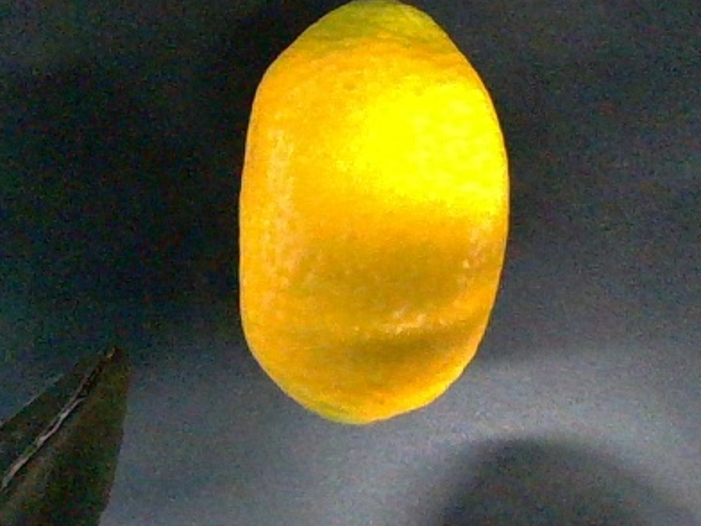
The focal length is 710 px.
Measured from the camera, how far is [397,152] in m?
0.12

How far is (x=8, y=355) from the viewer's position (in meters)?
0.16

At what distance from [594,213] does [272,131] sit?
0.09 meters

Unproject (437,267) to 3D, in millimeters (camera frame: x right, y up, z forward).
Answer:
(14, -1, 117)

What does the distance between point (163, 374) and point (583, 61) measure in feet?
0.41

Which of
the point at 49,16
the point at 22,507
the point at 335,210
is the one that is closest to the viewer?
the point at 22,507

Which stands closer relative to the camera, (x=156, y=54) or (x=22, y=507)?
(x=22, y=507)

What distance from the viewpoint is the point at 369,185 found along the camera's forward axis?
11.5 cm

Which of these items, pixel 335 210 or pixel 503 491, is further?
pixel 503 491

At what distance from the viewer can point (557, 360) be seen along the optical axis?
0.17 metres

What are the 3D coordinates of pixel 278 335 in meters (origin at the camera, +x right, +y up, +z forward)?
(-0.012, -0.012, 0.120)

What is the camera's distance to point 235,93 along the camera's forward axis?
163 millimetres

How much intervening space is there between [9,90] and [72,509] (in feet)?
0.36

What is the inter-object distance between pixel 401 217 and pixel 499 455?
3.21 inches

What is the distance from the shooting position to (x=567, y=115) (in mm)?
169

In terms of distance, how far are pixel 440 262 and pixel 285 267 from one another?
25mm

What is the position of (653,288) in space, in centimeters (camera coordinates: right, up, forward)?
(7.4, -0.6, 17.3)

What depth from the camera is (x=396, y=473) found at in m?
0.17

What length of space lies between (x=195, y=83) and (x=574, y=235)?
9.7cm

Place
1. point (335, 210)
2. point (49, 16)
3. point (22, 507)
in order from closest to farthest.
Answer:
point (22, 507)
point (335, 210)
point (49, 16)

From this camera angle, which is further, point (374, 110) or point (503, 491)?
point (503, 491)

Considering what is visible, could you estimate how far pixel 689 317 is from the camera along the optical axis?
0.17 meters

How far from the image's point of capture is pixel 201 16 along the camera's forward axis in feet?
0.53
